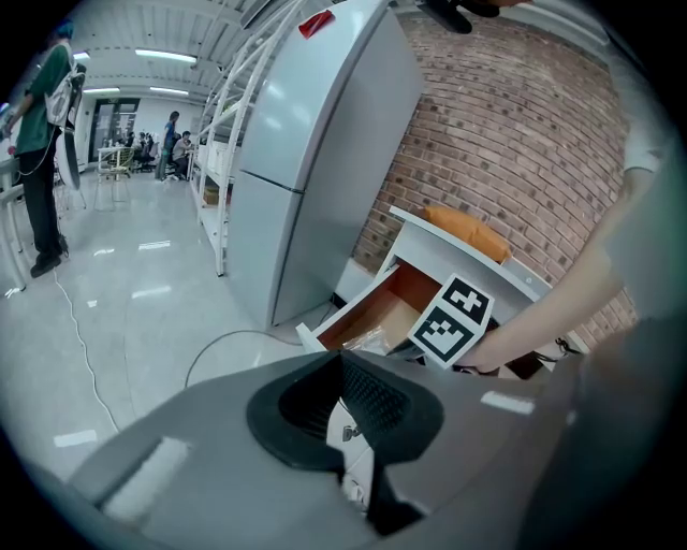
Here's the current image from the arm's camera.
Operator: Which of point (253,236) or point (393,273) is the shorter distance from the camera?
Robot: point (393,273)
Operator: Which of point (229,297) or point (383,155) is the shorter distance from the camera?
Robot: point (383,155)
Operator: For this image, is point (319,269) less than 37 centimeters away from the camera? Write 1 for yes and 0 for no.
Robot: 0
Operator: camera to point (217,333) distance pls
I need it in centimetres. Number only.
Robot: 65.1
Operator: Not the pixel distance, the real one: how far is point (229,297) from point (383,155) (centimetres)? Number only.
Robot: 111.9
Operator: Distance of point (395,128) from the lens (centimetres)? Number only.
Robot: 57.7
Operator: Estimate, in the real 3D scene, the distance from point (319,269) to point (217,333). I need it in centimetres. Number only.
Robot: 60.5
